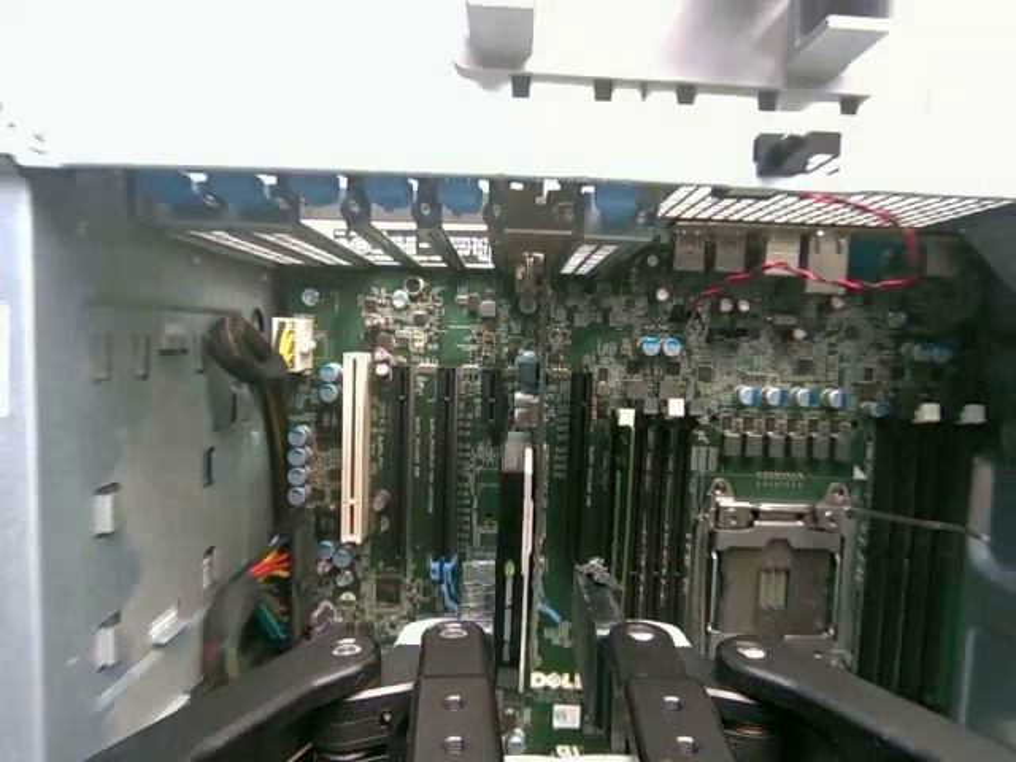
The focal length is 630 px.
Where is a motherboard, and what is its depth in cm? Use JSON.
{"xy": [524, 432], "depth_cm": 22.8}
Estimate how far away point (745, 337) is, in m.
0.287
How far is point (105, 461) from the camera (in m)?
0.173
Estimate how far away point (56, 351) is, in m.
0.152
